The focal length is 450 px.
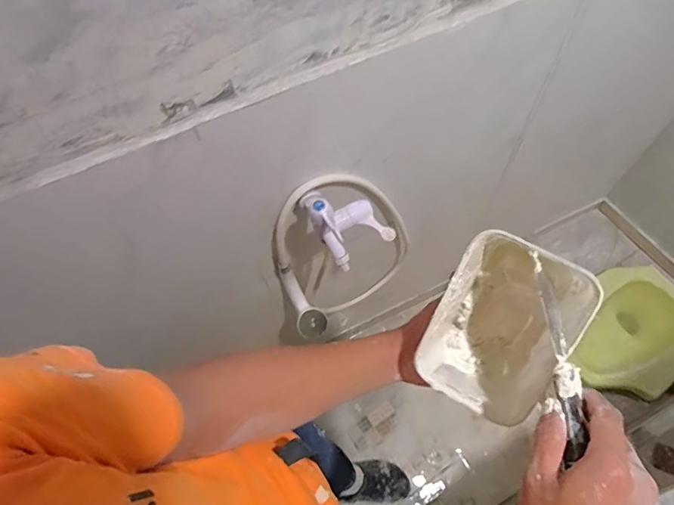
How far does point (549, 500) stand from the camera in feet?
1.034

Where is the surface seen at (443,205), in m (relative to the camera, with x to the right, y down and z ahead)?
(0.259, -0.115, 1.104)

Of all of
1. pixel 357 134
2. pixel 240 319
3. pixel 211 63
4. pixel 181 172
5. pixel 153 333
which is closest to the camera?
pixel 211 63

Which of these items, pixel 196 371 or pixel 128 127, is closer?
pixel 196 371

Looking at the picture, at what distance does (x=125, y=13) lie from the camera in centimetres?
42.1

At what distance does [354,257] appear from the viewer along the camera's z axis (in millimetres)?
1047

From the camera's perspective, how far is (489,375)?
47.8 cm

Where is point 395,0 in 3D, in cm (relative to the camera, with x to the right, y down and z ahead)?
(7.1, -30.5, 54.7)

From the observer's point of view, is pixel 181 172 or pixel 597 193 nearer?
pixel 181 172

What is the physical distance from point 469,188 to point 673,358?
84.8cm

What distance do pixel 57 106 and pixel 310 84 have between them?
0.286 metres

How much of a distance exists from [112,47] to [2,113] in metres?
0.129

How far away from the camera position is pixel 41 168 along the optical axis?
0.515 m

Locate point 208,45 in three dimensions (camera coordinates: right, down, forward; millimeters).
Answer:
(-137, -221, 484)

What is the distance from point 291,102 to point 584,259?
1.336m

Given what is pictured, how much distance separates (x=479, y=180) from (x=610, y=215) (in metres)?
0.810

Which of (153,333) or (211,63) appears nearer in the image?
(211,63)

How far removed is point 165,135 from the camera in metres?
0.543

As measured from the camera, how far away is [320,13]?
51.3 centimetres

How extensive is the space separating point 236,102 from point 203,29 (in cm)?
9.8

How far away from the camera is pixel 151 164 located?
0.556m

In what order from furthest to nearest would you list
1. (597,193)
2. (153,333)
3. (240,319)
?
(597,193)
(240,319)
(153,333)

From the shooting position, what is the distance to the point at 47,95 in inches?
17.76
